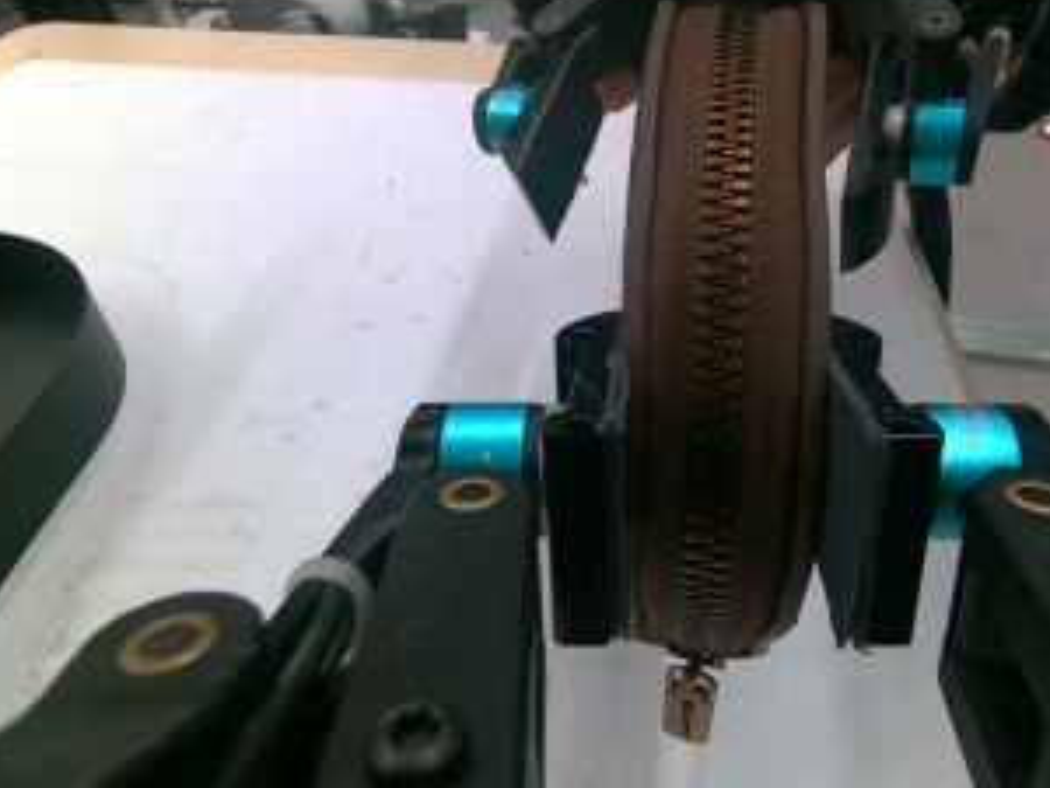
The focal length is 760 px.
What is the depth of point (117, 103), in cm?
41.9
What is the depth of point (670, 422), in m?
0.088
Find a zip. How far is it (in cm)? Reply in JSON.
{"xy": [719, 278], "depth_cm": 8.7}
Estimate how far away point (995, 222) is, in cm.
164.4
